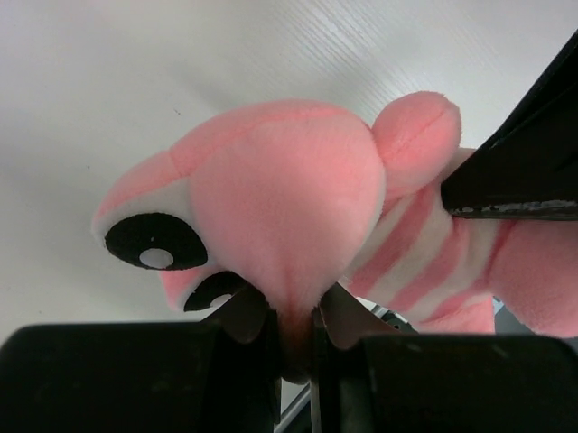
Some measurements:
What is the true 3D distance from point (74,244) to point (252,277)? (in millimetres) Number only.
272

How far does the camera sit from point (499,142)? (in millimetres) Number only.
109

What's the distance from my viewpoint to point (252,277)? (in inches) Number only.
3.7

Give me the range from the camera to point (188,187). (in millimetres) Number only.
95

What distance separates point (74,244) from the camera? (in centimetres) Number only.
30.1

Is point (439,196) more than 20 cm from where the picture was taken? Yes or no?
no

